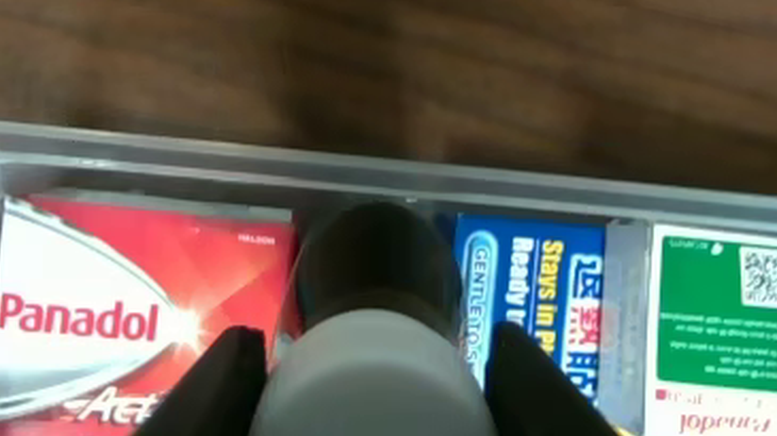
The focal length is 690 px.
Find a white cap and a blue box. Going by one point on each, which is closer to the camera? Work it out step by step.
White cap: at (371, 428), depth ≈ 7.2 cm
Blue box: at (531, 262), depth ≈ 18.6 cm
Depths: 7.2 < 18.6
Closer to the camera: white cap
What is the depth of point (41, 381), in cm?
16.1
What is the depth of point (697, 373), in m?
0.164
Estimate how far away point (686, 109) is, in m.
0.226
